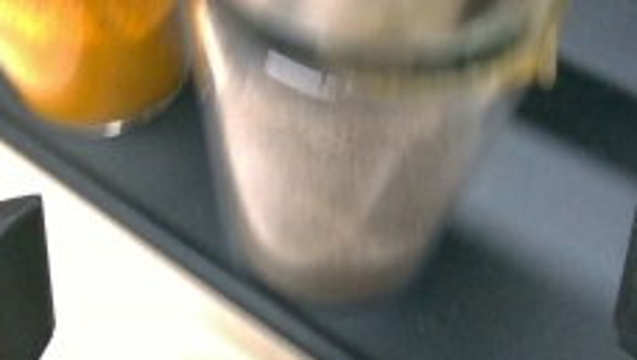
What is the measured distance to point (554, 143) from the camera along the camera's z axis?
0.183 metres

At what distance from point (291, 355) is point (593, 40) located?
0.140 meters

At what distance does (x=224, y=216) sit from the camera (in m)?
0.165

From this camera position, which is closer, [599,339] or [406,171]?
[406,171]

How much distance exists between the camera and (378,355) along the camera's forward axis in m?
0.150

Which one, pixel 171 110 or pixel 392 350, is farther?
pixel 171 110

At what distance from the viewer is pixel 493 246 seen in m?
0.166

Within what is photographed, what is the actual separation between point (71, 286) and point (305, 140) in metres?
0.097

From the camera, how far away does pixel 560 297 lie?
161mm

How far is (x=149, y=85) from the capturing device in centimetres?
17.0

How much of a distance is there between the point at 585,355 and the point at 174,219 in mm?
111

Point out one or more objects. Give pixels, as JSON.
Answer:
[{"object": "clear spice jar", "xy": [359, 107]}]

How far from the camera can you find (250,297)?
158 mm

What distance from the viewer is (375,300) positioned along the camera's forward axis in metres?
0.157

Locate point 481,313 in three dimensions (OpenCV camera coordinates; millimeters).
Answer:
(41, 34, 157)

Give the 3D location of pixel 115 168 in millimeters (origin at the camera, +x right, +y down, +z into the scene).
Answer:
(-58, -3, 171)

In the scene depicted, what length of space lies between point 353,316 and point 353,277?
16 mm

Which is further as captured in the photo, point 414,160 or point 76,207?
point 76,207
